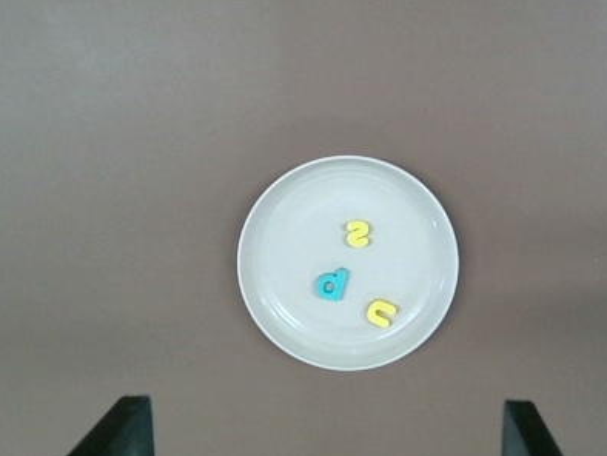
* **the beige plate at column 285, row 318 forward offset from fingertips along the approach axis:** 0.383 m.
* **the beige plate at column 285, row 318 left-right relation to gripper:** Left.
